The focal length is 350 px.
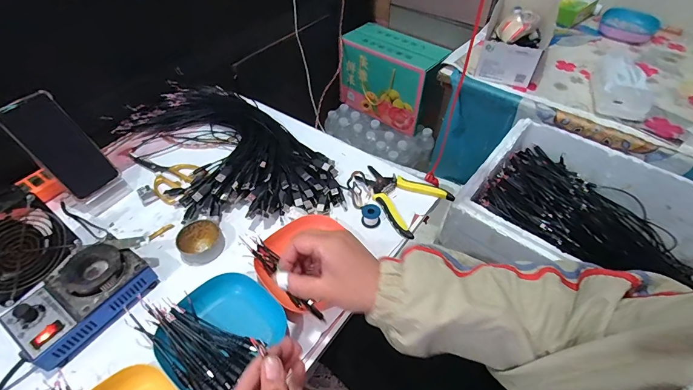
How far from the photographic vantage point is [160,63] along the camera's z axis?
0.719 m

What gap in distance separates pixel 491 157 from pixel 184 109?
632 mm

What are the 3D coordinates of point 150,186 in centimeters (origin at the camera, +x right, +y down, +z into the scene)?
(-34.1, -1.4, 60.6)

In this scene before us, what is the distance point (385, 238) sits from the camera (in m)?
0.544

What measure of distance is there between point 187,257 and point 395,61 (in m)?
0.787

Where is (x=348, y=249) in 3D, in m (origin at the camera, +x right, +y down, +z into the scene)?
(0.002, 0.054, 0.343)

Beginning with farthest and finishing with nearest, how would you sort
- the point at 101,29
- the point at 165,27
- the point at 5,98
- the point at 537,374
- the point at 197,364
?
1. the point at 165,27
2. the point at 101,29
3. the point at 5,98
4. the point at 197,364
5. the point at 537,374

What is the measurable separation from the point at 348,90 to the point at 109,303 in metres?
0.954

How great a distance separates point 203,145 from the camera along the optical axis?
2.225ft

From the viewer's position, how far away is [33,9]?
0.572 m

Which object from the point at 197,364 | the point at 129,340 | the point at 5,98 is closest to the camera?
the point at 197,364

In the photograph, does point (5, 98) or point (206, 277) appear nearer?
point (206, 277)

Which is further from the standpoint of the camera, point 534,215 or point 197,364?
point 534,215

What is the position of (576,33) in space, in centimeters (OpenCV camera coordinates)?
(61.3, -43.2, 93.1)

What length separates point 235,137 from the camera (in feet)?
2.201

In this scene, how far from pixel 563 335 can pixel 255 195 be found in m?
0.448

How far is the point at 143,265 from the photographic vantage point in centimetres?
46.4

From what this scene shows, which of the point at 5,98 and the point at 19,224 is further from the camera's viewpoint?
the point at 5,98

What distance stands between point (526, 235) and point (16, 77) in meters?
0.871

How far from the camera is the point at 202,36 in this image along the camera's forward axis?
77.1cm

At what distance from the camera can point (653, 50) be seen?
0.908 metres

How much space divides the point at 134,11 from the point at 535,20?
875 millimetres

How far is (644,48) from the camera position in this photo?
0.911 m
